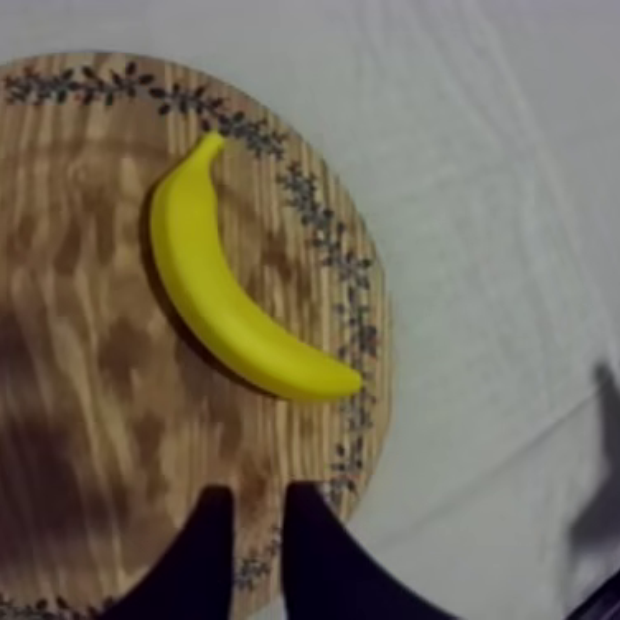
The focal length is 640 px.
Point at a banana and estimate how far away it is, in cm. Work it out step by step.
Position in the image: (226, 297)
Endpoints: (168, 172), (301, 402)
Size in pixels = √((301 − 168)² + (402 − 172)²) = 266 px
Real size ≈ 13.5 cm
Distance from the camera = focal length × real size / size in pixels = 640 × 13.5 / 266 = 32.5 cm
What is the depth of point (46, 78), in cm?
33.0
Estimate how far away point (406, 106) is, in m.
0.381
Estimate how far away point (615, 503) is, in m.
0.392
